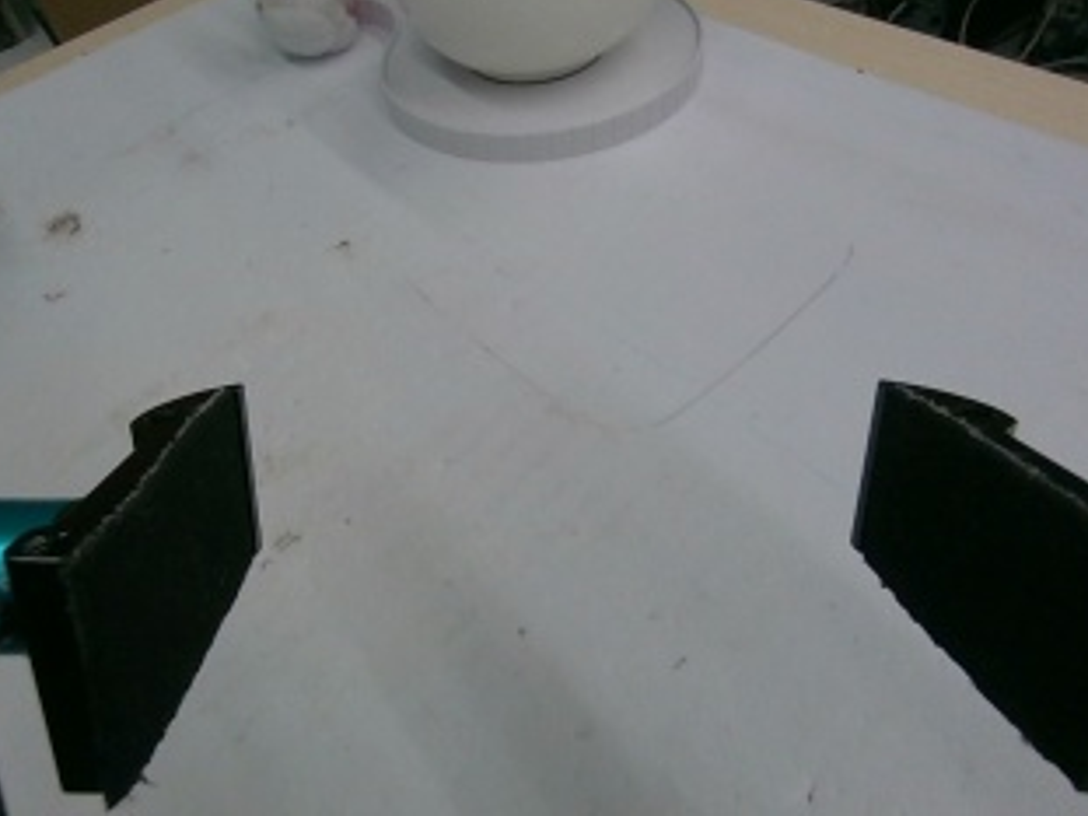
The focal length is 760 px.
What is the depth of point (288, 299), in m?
0.318
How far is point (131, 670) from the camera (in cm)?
7.1
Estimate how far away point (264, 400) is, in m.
0.285
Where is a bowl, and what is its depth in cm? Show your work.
Location: (530, 19)
Opposite edges: (414, 28), (638, 28)
Size in the image = 638 - 414 = 224 px
Actual size: about 10.3 cm
Distance from the camera = focal length * actual size / size in the image = 760 * 10.3 / 224 = 34.9 cm
